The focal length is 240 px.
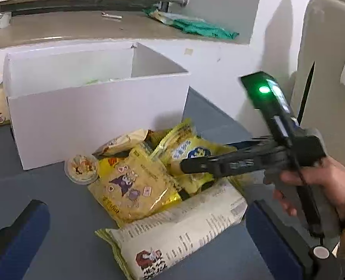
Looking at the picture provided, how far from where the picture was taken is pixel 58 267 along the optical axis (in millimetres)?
201

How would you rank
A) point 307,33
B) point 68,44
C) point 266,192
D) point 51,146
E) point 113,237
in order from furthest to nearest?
point 307,33, point 68,44, point 266,192, point 51,146, point 113,237

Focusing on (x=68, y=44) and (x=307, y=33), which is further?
(x=307, y=33)

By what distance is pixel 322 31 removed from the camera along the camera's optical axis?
0.59 metres

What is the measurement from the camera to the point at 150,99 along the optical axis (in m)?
0.36

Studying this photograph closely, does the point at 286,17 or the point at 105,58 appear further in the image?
the point at 286,17

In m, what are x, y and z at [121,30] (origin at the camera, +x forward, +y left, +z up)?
(0.607, 0.136, 0.307)

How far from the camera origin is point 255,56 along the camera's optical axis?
82.7 cm

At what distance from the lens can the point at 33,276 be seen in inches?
7.22

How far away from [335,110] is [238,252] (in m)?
0.67

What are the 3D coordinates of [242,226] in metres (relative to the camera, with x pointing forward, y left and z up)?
(0.297, -0.095, -0.115)

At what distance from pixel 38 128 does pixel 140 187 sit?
0.497 feet

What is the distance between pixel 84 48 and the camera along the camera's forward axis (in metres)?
0.44

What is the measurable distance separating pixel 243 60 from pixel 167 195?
2.233 feet

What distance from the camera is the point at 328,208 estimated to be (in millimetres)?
223

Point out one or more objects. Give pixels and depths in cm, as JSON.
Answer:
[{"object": "Kuromi snack bag", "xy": [135, 188], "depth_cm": 27.8}, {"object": "small round cup", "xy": [81, 168], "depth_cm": 29.5}, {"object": "box", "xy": [96, 104], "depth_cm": 30.4}, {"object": "white packet", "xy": [177, 236], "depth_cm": 22.3}]

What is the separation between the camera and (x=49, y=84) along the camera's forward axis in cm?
42.6

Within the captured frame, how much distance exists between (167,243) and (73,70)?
0.39m
